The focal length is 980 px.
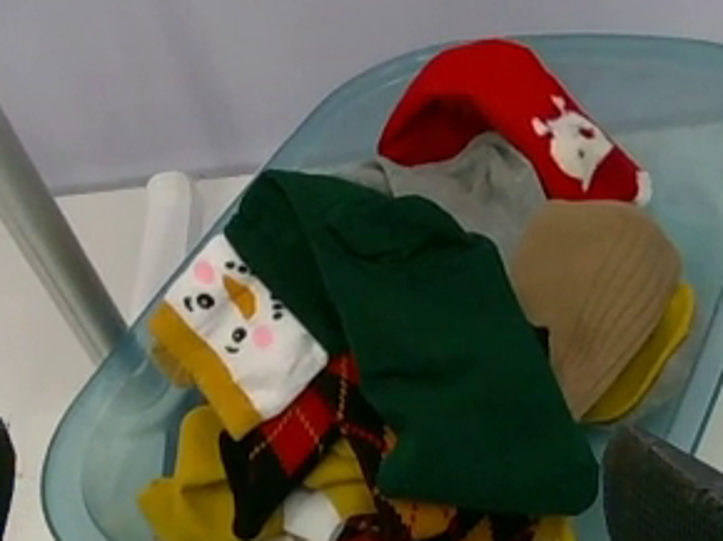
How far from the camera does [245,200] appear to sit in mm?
378

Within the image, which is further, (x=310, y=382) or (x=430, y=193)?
(x=430, y=193)

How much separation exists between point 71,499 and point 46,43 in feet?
1.140

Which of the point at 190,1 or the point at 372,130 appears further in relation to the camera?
the point at 190,1

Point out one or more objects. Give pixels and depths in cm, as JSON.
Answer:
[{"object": "green sock", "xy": [435, 347], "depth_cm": 34.4}]

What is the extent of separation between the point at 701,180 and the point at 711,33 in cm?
15.8

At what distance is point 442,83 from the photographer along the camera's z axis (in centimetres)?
49.2

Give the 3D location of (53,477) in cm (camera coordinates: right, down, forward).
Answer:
(-12.2, 8.2, 37.7)

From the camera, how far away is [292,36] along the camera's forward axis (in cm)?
60.0

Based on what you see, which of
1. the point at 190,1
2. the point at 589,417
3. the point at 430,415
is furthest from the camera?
the point at 190,1

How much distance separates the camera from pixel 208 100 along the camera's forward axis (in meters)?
0.635

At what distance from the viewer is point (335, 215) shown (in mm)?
358

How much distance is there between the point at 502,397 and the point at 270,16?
13.20 inches

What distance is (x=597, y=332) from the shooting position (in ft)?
1.318

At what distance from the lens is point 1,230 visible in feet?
2.116

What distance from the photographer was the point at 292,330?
37.1 centimetres

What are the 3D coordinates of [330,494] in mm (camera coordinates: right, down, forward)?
(-12, 88, 376)

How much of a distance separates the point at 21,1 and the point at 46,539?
0.331 metres
